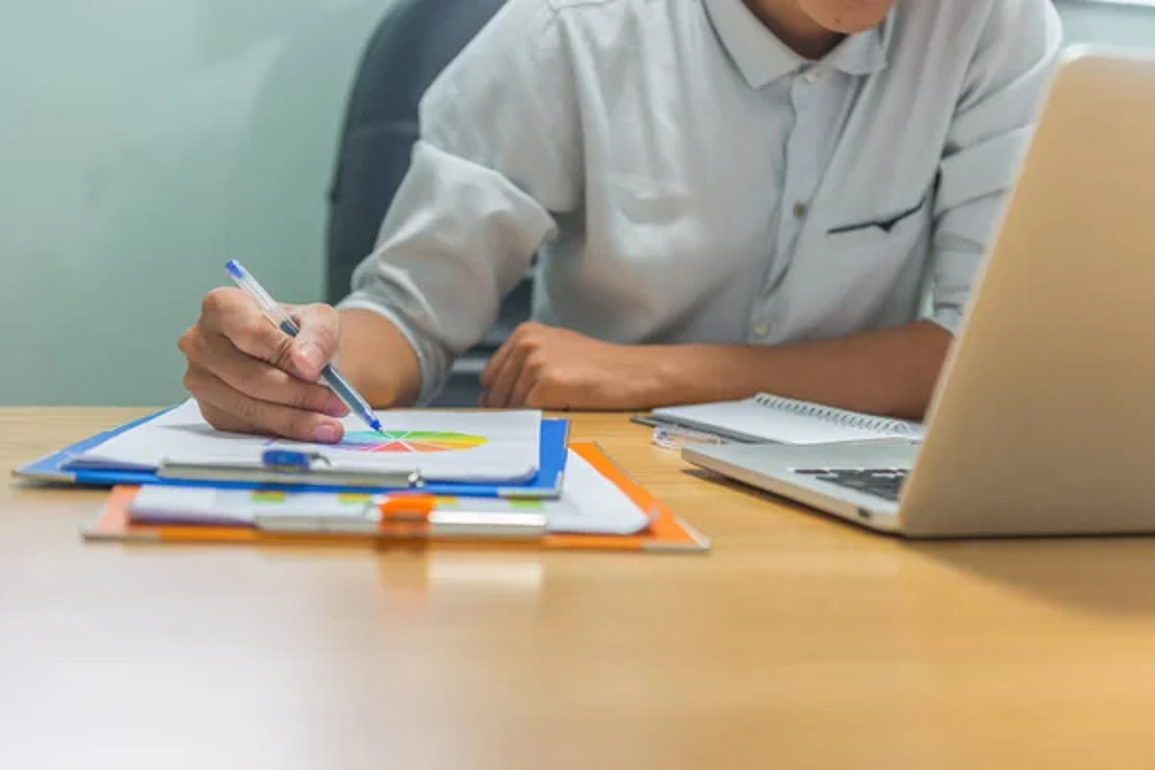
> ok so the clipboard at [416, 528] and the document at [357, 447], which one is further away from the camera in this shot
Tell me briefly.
Looks like the document.
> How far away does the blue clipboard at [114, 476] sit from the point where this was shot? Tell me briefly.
699 millimeters from the camera.
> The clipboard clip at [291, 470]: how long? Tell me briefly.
Looks like 107 millimeters.
